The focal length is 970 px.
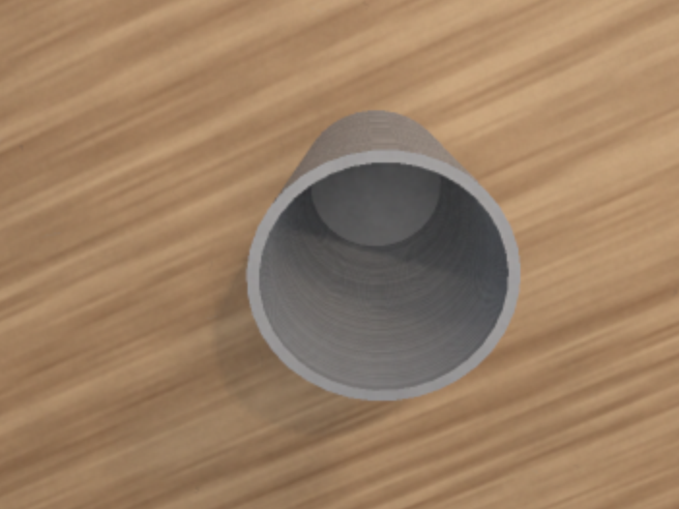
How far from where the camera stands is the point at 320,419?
34.4 cm

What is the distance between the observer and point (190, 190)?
0.31 metres

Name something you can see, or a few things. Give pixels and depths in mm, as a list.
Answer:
- cup (382, 264): 304 mm

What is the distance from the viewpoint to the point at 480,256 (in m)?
0.26

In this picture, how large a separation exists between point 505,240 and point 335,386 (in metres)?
0.06

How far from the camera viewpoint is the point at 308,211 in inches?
11.83

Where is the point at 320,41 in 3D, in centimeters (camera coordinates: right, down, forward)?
(-0.6, -6.5, 29.3)

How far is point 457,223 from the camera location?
0.29 meters

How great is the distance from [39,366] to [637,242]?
205 mm

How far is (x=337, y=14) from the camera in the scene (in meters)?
0.29

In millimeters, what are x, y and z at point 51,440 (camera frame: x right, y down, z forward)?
(-100, 64, 348)

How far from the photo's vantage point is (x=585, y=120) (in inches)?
11.87

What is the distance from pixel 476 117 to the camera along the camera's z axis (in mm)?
301
